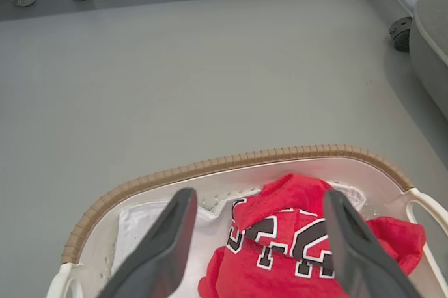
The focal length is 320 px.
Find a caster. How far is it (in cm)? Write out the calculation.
Location: (399, 30)
Edge pixels: (397, 50), (401, 18)
Size in the image = sqrt((401 - 397)^2 + (50 - 18)^2) = 32 px
True size ≈ 5.7 cm
Distance = focal length * true size / size in the image = 320 * 5.7 / 32 = 57.0 cm
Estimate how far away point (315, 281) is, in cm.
25.4
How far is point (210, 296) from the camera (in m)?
0.292
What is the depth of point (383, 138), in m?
0.498
